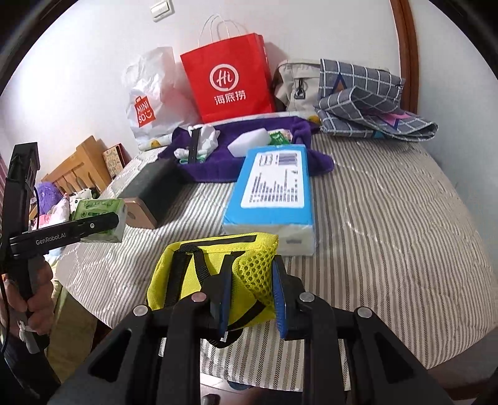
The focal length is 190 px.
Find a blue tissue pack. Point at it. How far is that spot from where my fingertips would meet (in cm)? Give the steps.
Where the fingertips would meet: at (254, 264), depth ~ 12.9 cm
Blue tissue pack: at (270, 198), depth ~ 19.6 cm
Forward = object depth - fingertip depth = 19.6 - 12.9 = 6.7 cm
Right of the fingertips ~ 1.7 cm
Down from the fingertips ~ -5.0 cm
Total distance = sqrt(forward**2 + right**2 + down**2) = sqrt(6.7**2 + 1.7**2 + (-5.0)**2) = 8.5 cm
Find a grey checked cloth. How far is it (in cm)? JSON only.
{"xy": [358, 104], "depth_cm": 31.2}
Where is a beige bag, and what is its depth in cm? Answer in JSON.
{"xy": [296, 79], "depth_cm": 42.8}
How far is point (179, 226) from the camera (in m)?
0.28
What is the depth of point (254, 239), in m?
0.13
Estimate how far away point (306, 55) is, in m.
0.44
